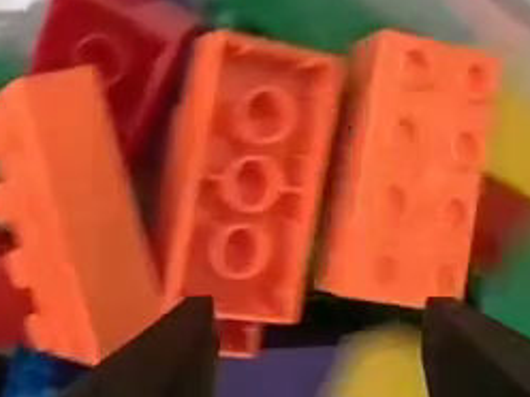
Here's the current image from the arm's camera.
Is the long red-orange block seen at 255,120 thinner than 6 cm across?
Yes
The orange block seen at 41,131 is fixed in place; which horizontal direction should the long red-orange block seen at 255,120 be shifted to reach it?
Left
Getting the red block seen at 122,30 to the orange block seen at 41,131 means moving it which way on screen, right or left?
Left
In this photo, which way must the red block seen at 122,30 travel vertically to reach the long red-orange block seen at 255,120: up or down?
Down
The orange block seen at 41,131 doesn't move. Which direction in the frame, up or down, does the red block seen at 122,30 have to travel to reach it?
Down
